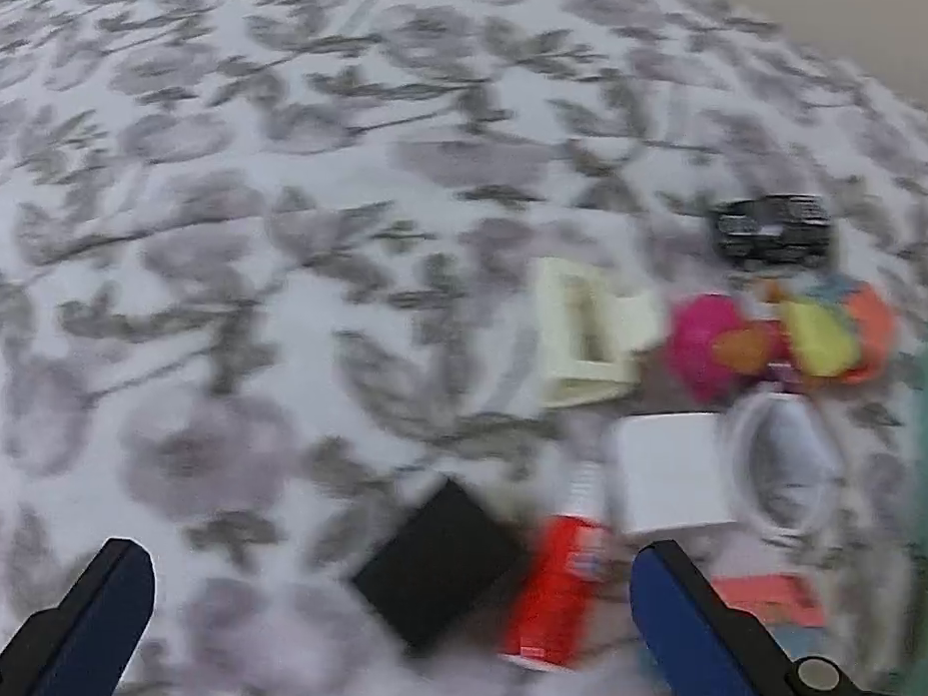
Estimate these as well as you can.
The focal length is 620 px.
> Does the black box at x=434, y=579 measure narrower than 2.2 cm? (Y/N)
N
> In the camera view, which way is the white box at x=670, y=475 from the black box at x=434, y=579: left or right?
right
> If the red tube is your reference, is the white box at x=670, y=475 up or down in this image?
up
